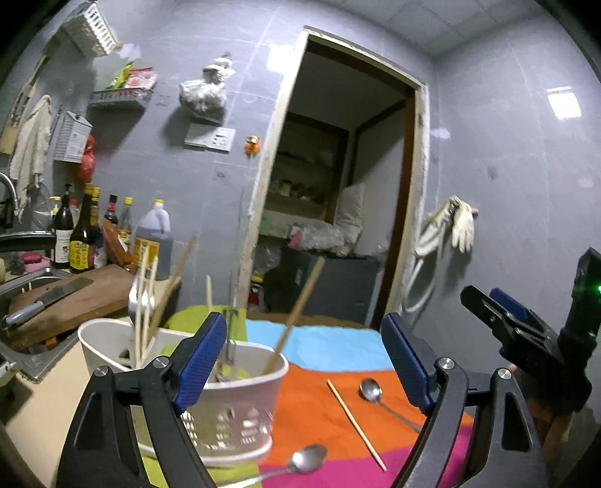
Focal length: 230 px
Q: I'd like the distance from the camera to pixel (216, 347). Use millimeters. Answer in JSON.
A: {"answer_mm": 99}
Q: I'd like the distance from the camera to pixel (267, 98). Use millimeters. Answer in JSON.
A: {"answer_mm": 733}
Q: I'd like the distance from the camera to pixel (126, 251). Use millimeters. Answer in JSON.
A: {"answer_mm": 543}
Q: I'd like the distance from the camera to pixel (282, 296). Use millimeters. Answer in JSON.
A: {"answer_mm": 1563}
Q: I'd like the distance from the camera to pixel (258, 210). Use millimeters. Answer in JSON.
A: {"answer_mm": 800}
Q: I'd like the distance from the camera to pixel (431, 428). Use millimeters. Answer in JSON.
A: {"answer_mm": 42}
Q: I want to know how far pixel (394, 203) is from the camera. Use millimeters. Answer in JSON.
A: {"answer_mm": 1372}
